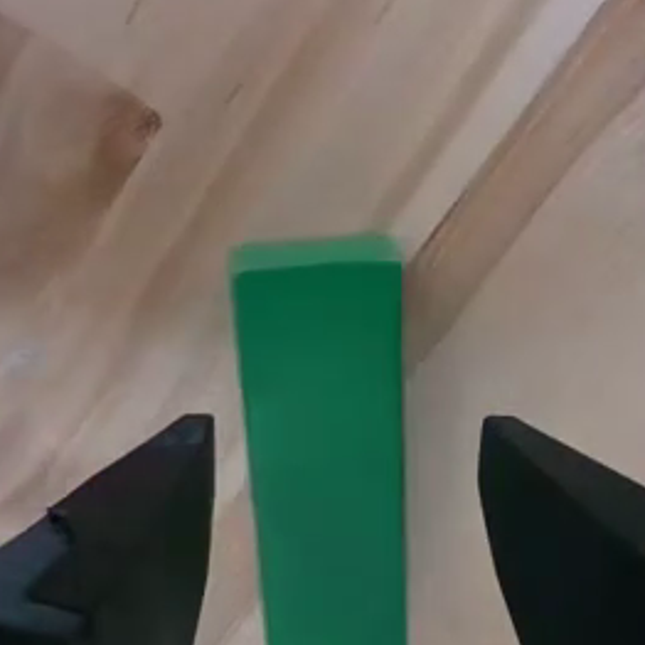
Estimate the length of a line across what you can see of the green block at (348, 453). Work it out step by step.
Actual size ≈ 2.4 cm
Endpoints: (250, 461), (402, 450)
Apparent size = √((402 - 250)² + (461 - 450)²) = 152 px
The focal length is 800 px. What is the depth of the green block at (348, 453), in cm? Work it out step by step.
Depth = focal length · actual size / apparent size = 800 · 2.4 / 152 = 12.6 cm
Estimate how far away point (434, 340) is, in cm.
13.7
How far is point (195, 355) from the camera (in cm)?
13.5
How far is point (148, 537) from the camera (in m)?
0.070
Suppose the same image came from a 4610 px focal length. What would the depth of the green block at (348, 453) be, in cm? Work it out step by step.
Depth = focal length · actual size / apparent size = 4610 · 2.4 / 152 = 72.8 cm
